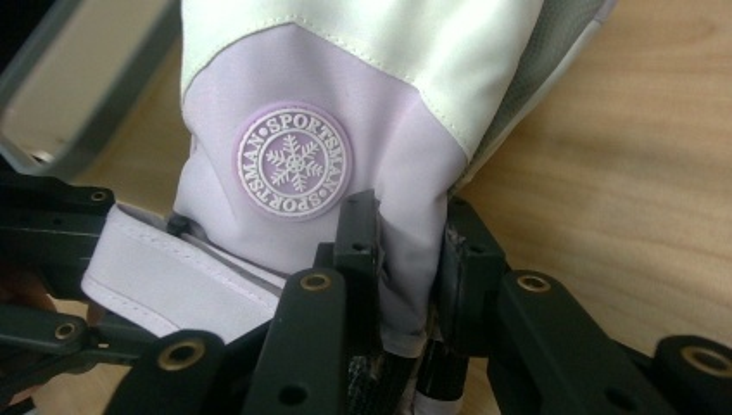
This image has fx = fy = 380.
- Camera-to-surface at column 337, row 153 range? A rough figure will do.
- 9 centimeters.
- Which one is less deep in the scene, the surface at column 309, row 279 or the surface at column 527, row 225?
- The surface at column 309, row 279.
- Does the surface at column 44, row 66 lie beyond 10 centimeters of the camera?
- Yes.
